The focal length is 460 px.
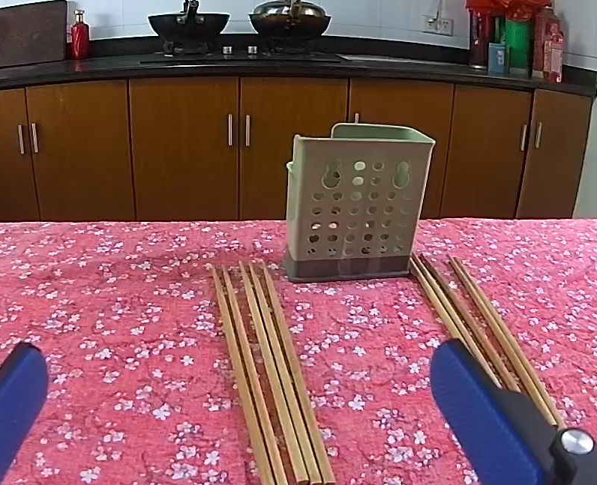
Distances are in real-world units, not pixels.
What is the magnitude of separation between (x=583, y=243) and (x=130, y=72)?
135.5 cm

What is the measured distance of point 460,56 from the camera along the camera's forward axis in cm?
205.1

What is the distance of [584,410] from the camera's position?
281 mm

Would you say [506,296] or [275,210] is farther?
[275,210]

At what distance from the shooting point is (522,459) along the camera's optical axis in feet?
0.238

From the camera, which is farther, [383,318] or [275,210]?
[275,210]

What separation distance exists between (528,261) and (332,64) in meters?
1.187

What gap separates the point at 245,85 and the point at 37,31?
1058 mm

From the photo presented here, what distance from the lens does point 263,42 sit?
1.760 meters

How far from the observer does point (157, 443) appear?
249 millimetres

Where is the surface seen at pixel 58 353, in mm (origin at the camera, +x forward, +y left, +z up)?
(307, 178, -86)

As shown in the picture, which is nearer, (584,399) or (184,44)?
(584,399)

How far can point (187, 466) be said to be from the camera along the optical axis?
0.236 meters

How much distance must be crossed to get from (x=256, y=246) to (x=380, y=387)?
23.6cm

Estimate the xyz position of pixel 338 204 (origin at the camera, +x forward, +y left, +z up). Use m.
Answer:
(0.414, -0.036, 0.034)

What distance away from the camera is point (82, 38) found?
1677 millimetres

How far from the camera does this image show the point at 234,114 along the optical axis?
4.852ft

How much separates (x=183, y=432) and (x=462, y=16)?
2.286 m

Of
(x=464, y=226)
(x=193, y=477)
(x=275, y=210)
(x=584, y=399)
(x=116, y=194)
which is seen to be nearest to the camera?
(x=193, y=477)

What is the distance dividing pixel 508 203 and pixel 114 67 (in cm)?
161.3

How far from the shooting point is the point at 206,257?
46.6cm

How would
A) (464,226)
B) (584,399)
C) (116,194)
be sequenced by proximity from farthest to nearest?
(116,194), (464,226), (584,399)

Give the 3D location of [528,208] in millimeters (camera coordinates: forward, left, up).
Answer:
(1827, -1005, 134)
